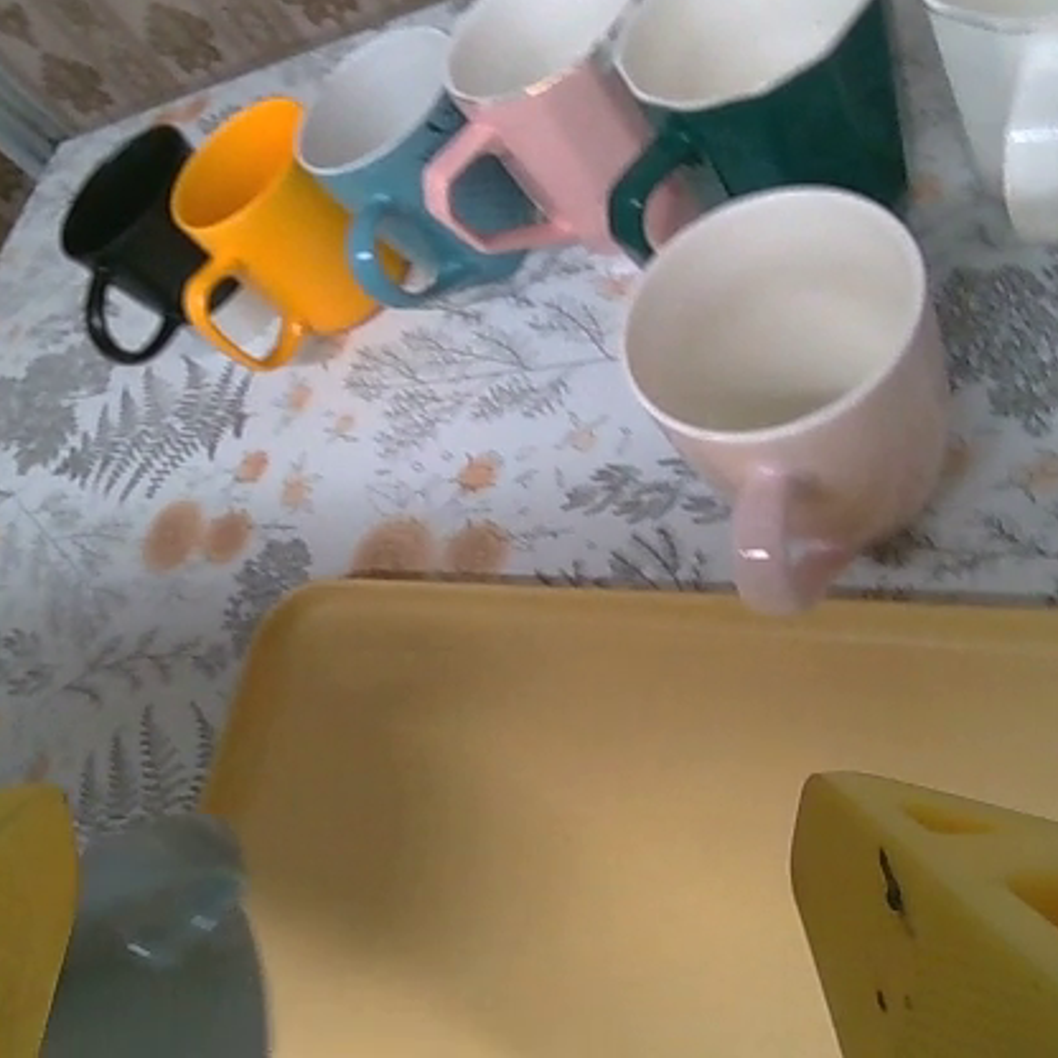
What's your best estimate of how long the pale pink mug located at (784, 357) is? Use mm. Approx. 108 millimeters
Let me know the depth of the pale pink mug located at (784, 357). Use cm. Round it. Approx. 31 centimeters
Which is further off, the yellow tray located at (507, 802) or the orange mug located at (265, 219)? The orange mug
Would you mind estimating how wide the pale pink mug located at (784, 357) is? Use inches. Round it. Approx. 3 inches
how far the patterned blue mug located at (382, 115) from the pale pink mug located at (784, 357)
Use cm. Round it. Approx. 23 centimeters
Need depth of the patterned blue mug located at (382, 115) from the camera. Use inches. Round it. Approx. 18 inches
